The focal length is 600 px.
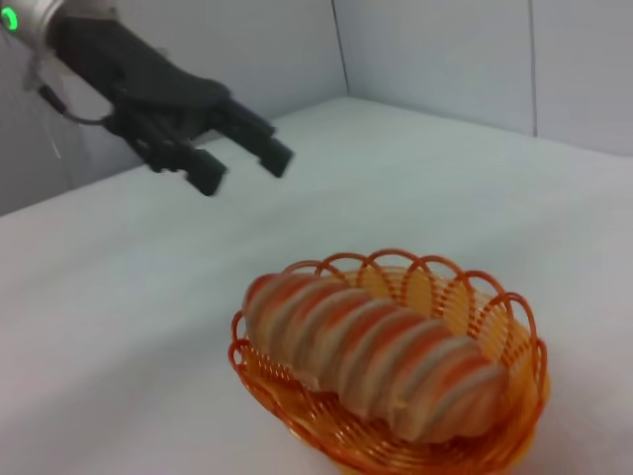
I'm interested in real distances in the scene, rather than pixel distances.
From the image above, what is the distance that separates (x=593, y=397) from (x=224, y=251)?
1.102ft

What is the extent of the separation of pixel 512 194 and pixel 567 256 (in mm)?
115

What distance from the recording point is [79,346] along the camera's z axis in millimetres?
448

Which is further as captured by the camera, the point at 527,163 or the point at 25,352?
the point at 527,163

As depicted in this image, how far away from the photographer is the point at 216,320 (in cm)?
43.9

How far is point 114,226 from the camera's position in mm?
661

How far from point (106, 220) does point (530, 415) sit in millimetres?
547

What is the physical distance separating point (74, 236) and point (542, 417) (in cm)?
53.2

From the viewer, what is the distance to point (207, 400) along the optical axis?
1.183 ft

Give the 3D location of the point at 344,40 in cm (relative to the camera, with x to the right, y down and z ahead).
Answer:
(3.2, -29.6, 89.5)

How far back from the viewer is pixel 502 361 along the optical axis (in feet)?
0.96

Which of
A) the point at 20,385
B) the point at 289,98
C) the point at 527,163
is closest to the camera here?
the point at 20,385

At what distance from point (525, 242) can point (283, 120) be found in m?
0.54

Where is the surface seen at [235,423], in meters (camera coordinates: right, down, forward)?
(-0.049, 0.103, 0.337)

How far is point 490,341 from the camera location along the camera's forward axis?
30.4 cm

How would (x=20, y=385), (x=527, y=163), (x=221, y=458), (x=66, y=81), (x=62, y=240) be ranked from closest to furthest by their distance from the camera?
(x=221, y=458), (x=20, y=385), (x=527, y=163), (x=62, y=240), (x=66, y=81)

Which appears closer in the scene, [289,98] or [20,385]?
[20,385]

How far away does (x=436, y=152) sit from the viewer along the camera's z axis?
64.7 centimetres

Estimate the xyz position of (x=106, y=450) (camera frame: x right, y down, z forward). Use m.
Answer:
(-0.122, 0.119, 0.341)

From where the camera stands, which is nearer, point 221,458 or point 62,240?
point 221,458

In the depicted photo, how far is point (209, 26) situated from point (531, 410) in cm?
73.1

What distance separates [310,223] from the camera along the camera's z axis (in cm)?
55.5

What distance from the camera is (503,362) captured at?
0.29 meters
